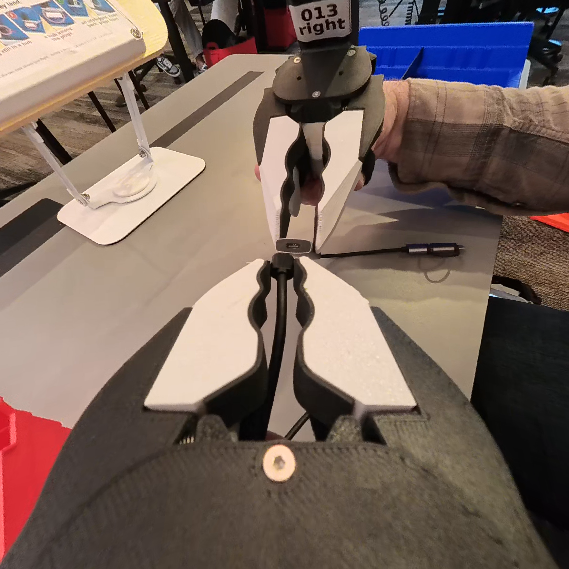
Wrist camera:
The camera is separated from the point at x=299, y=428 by 0.213 m.
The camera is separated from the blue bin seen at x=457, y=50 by 0.407 m.
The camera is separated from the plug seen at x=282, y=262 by 0.136 m.
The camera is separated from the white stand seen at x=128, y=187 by 0.430 m.
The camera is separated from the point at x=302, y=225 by 0.348 m.
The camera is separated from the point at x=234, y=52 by 2.315 m.
